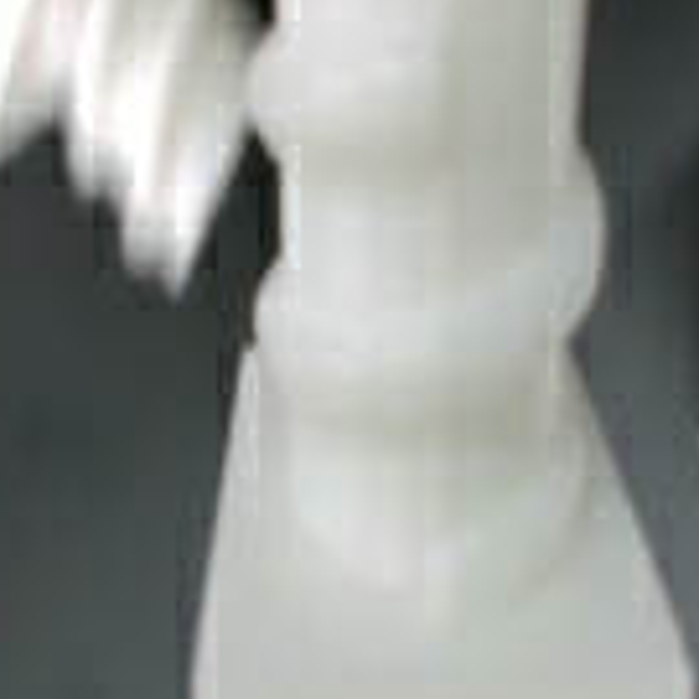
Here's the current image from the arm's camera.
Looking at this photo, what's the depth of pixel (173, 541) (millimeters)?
Roughly 151 mm from the viewpoint.

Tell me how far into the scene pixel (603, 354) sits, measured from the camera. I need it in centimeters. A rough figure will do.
I'd estimate 14 cm.

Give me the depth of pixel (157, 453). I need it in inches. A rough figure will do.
That's 6 in.

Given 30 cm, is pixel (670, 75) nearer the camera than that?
Yes.

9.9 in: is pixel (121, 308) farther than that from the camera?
No.

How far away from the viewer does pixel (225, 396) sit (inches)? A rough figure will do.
Somewhere near 6 in.

